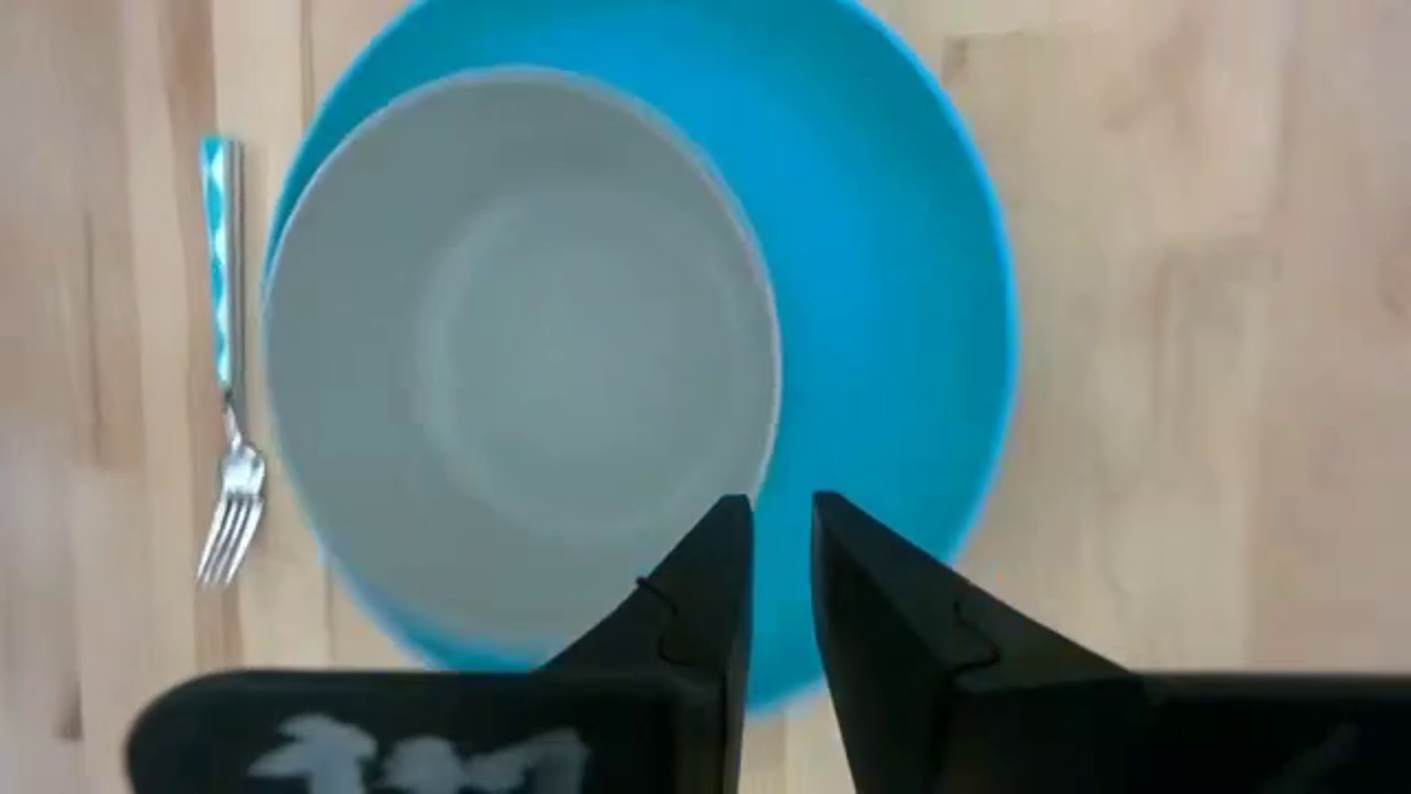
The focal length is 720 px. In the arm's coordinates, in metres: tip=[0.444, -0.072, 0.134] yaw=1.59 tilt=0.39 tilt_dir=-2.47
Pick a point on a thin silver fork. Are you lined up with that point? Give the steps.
Thin silver fork: at (243, 464)
Where the gripper would land: (837, 440)
Offset right in the picture ≈ -0.244 m
Offset up in the picture ≈ -0.018 m
Picture right, in the arm's axes = (cos(yaw), sin(yaw)) = (cos(1.59), sin(1.59)) = (-0.019, 1.000)
Picture up, in the arm's axes = (-sin(yaw), cos(yaw)) = (-1.000, -0.019)
Move = offset right · picture right + offset up · picture up = -0.244 · (-0.019, 1.000) + (-0.018) · (-1.000, -0.019) = (0.023, -0.244) m
Target = tip + move = (0.444, -0.072) + (0.023, -0.244) = (0.467, -0.316) m
Length of the move = √(0.023² + (-0.244)²) = 0.245 m
Lined up (within 0.02 m)? 0.245 ≥ 0.02, so no
